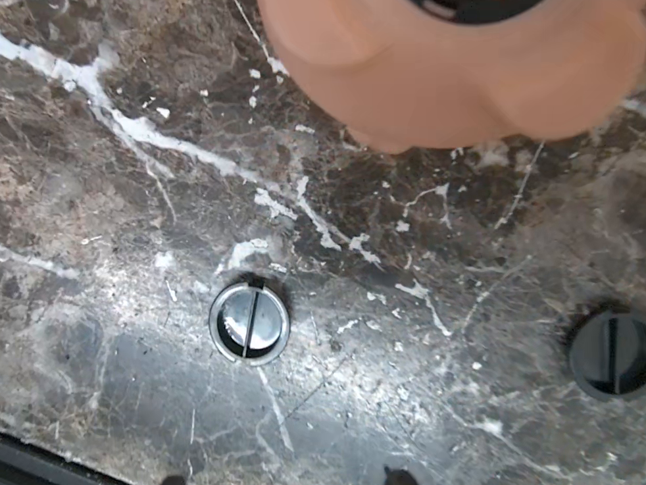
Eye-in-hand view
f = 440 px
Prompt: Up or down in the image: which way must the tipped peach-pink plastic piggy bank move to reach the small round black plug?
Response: Down

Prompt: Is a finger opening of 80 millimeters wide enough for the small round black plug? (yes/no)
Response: Yes

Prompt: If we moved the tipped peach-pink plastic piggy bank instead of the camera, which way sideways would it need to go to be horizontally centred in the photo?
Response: Left

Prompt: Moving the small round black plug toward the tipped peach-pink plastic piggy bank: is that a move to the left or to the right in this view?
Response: Right

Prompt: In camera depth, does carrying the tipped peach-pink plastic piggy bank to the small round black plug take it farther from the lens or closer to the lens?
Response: Farther

